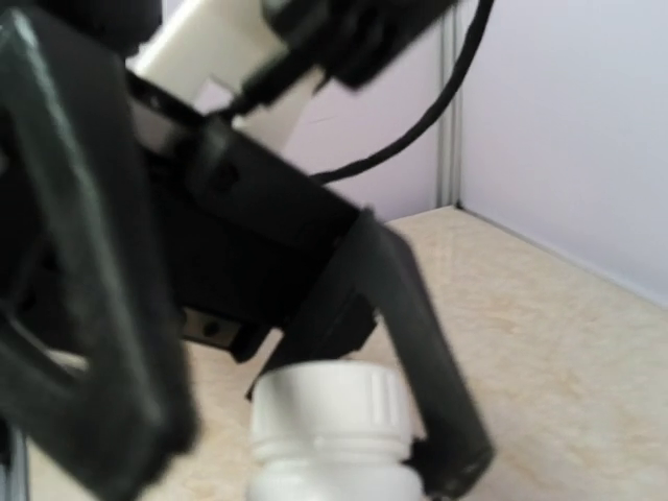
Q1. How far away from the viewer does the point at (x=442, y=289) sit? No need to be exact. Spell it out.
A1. sixty-seven centimetres

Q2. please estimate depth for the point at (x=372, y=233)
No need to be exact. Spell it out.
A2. fifteen centimetres

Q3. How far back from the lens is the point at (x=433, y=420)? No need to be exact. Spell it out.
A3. twelve centimetres

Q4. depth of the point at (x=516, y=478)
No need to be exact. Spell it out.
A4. thirty-nine centimetres

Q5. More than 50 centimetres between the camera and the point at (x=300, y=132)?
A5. yes

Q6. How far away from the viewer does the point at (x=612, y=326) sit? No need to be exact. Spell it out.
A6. fifty-seven centimetres

